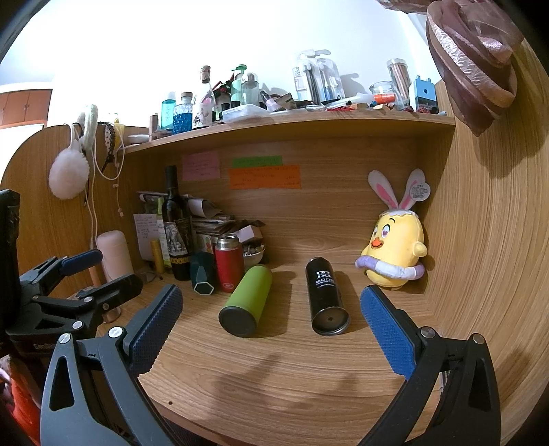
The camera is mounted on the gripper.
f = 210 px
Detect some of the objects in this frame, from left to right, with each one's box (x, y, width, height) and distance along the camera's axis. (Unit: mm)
1. clear plastic container: [160, 92, 16, 38]; 482 mm
2. dark wine bottle: [162, 165, 31, 116]; 476 mm
3. clear plastic container: [173, 92, 20, 42]; 403 mm
4. pink sticky note: [183, 151, 38, 30]; 621 mm
5. red thermos: [215, 235, 29, 58]; 438 mm
6. green cylindrical bottle: [219, 265, 53, 72]; 310 mm
7. clear plastic container: [223, 104, 48, 19]; 310 mm
8. orange sticky note: [229, 165, 72, 24]; 559 mm
9. white bowl: [243, 250, 21, 20]; 549 mm
10. black cylindrical bottle: [306, 257, 44, 79]; 308 mm
11. yellow plush toy: [355, 169, 74, 120]; 377 mm
12. clear plastic container: [387, 59, 24, 47]; 327 mm

